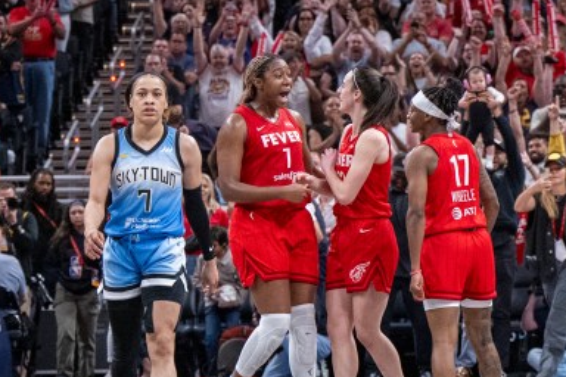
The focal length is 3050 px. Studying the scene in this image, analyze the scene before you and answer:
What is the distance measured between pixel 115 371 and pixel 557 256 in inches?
461

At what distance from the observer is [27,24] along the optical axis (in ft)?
121

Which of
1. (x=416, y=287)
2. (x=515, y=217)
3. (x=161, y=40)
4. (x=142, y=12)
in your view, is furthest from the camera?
(x=142, y=12)

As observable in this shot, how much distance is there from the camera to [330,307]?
18.0 meters

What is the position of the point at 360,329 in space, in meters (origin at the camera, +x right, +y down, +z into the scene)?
(0.45, 0.82, 17.80)

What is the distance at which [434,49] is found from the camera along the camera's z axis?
1400 inches

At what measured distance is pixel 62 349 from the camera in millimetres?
30480

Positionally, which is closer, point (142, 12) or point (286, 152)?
point (286, 152)

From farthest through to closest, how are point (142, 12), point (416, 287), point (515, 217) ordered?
point (142, 12) → point (515, 217) → point (416, 287)

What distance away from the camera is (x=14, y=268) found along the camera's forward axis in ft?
99.0

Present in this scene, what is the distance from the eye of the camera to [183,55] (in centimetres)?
3656

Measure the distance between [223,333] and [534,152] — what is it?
361cm

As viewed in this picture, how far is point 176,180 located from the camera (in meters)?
16.2

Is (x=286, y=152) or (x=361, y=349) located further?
(x=361, y=349)

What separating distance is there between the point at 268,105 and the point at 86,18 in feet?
73.4

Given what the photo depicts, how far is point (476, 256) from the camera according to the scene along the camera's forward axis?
17708mm

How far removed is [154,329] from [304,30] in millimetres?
21118

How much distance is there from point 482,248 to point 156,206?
2.56 m

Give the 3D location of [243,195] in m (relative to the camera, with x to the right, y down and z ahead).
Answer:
(-0.22, 0.04, 17.28)

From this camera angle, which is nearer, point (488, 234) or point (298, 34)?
point (488, 234)

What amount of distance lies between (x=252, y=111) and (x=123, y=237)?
6.05 feet

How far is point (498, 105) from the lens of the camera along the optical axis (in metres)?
26.8

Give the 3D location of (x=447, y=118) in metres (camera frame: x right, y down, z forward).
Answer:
(0.96, -0.41, 17.78)
